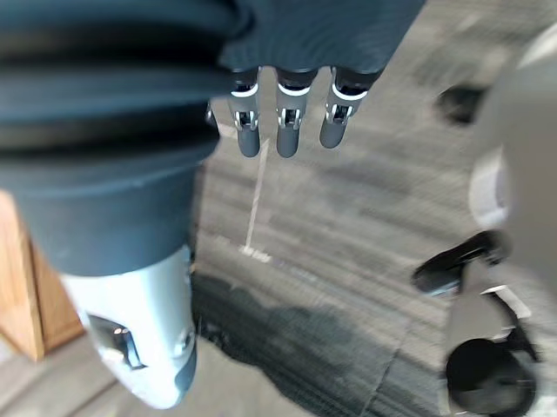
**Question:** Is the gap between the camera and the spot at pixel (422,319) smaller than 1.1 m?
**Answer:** Yes

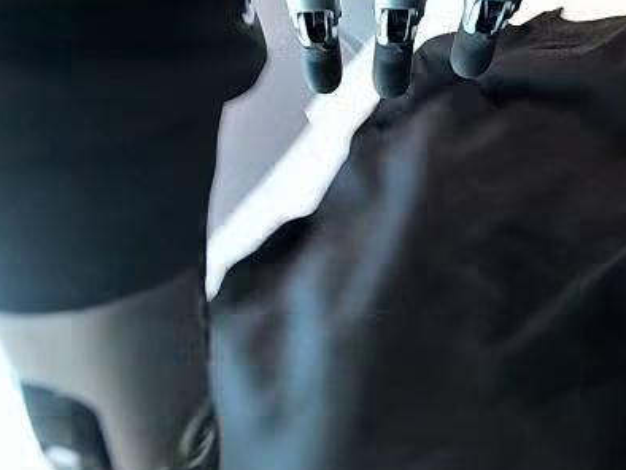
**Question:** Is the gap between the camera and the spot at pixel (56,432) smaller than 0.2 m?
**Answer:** Yes

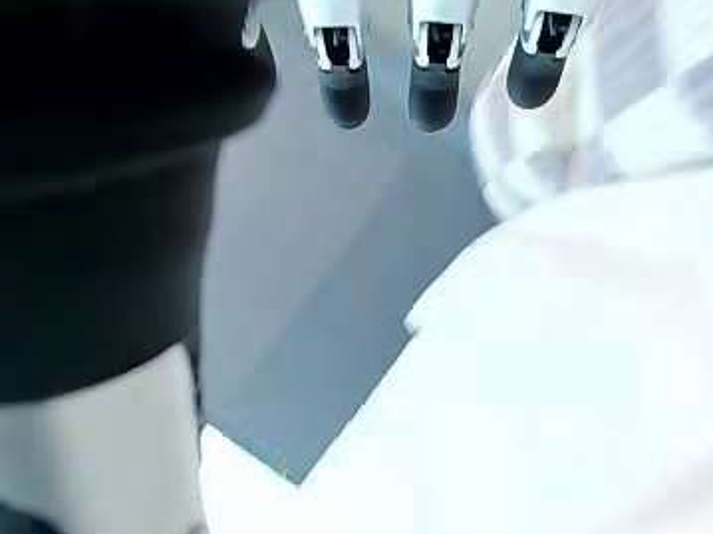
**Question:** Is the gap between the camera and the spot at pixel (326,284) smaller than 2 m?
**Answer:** Yes

